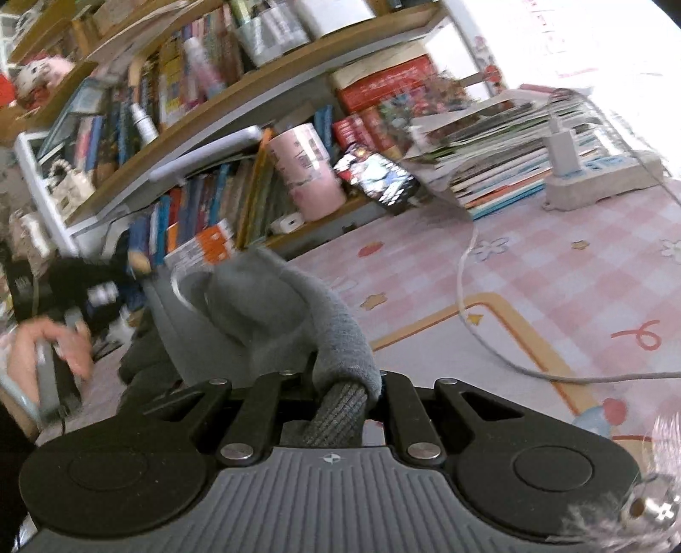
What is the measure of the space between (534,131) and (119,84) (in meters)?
0.77

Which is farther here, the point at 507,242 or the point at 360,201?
the point at 360,201

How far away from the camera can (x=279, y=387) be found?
8.6 cm

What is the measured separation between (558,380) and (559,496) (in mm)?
129

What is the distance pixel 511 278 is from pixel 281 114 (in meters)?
0.59

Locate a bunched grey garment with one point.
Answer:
[272, 306]

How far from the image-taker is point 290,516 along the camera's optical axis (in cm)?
3.9

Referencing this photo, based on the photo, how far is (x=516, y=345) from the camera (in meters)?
0.17

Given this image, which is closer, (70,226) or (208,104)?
(208,104)

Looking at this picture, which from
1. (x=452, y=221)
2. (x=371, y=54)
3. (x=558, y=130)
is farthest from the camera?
(x=371, y=54)

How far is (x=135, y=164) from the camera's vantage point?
1.674 ft

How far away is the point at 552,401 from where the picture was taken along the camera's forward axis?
0.13 metres

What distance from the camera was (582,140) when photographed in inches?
10.32

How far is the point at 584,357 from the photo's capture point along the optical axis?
13.3 centimetres

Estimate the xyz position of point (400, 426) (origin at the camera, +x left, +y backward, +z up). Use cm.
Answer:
(-1.5, -6.4, -3.2)

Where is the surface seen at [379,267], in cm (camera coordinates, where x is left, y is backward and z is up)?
(-5.5, -36.0, 1.9)

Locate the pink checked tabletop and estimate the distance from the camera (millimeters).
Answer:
(553, 272), 204 millimeters

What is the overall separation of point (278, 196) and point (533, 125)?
1.519ft

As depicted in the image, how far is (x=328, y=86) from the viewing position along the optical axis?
1.975ft
